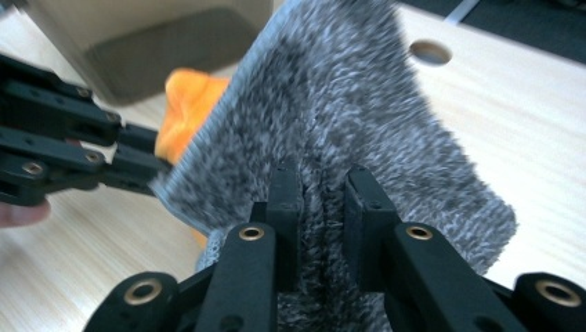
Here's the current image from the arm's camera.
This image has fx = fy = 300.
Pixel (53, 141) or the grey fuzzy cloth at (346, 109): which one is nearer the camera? grey fuzzy cloth at (346, 109)
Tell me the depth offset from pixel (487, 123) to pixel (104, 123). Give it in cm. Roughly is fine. -14
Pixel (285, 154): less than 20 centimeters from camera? Yes
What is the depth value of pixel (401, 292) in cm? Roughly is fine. 7
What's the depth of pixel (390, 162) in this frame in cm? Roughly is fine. 12
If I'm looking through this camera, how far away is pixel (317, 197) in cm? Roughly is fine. 10
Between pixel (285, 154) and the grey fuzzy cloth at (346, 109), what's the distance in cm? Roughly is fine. 3
